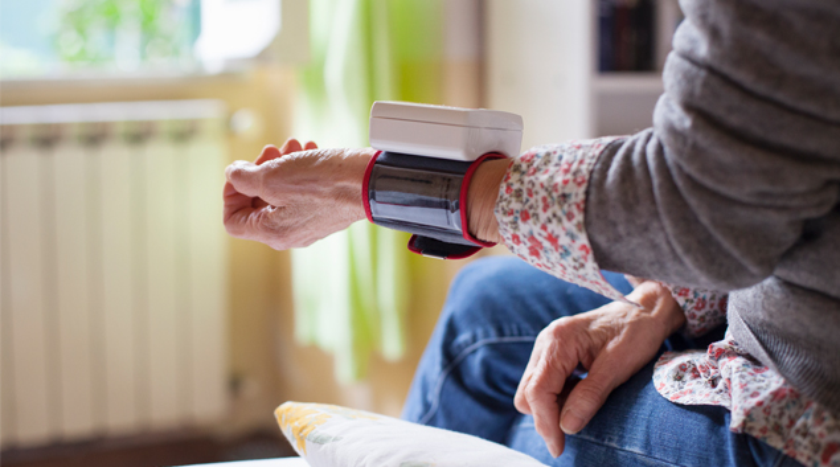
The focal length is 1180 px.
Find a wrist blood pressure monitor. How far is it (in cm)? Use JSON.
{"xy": [433, 171], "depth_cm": 61.8}
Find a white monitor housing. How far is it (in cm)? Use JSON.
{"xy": [443, 131], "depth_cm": 61.5}
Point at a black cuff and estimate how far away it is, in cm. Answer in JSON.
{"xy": [423, 201], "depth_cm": 61.4}
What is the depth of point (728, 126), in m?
0.530
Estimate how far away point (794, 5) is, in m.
0.514
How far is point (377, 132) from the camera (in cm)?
63.3
